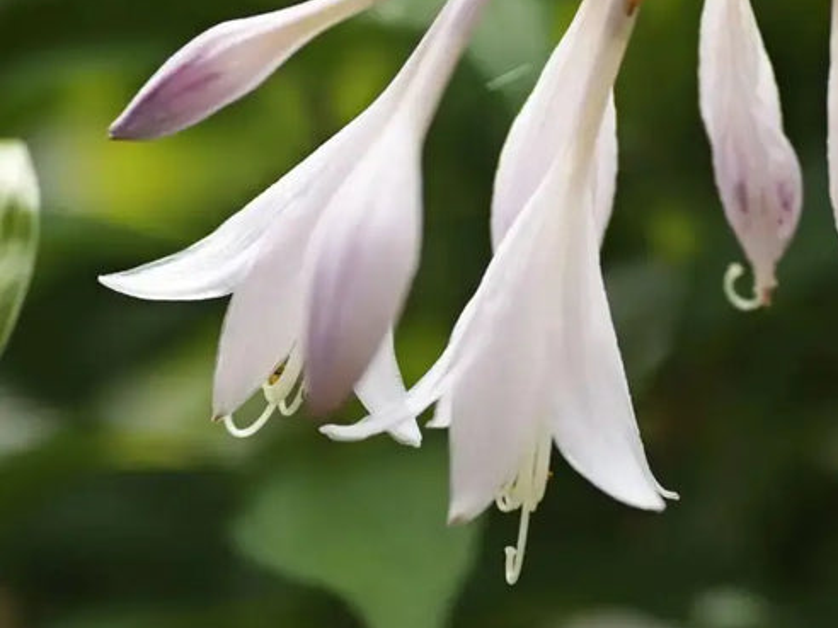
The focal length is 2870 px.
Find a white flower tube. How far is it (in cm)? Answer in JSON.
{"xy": [544, 327], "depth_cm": 21.9}
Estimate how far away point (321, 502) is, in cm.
31.8
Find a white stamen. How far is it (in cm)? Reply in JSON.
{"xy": [525, 501], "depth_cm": 23.7}
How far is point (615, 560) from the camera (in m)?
0.347
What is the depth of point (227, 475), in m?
0.357
